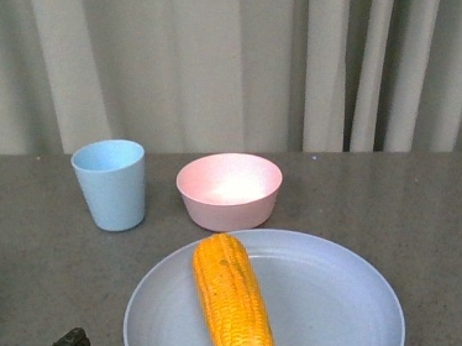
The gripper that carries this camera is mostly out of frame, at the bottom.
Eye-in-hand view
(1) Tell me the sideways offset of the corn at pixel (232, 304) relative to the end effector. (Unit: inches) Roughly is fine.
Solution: 1 inch left.
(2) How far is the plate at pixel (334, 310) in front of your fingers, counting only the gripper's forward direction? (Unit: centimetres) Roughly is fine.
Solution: About 26 centimetres along the axis.
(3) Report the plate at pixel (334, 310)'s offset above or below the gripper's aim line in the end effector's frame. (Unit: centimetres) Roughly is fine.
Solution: Shift 21 centimetres down.
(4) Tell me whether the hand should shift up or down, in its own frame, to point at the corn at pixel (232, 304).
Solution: Move the gripper down.
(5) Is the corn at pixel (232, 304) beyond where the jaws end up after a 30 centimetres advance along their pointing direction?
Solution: no
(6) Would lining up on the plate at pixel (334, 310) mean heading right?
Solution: yes
